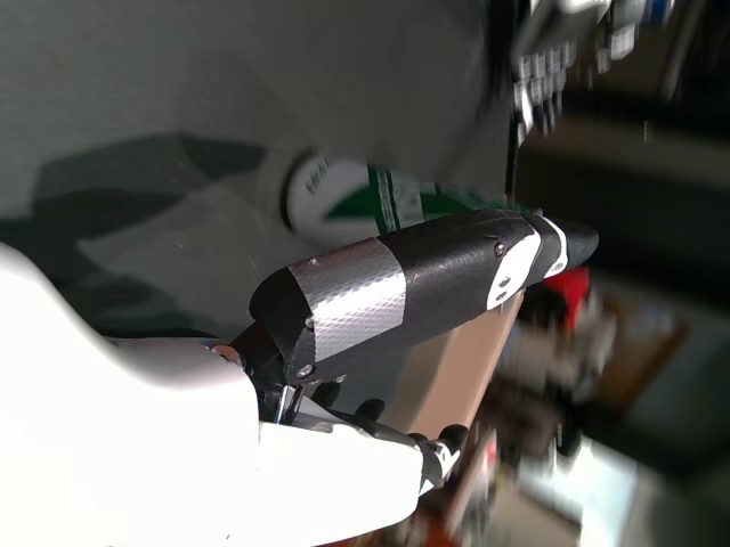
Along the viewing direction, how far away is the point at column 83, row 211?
around 160 mm
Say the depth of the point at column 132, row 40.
around 154 mm
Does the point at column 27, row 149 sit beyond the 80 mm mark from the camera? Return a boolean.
true
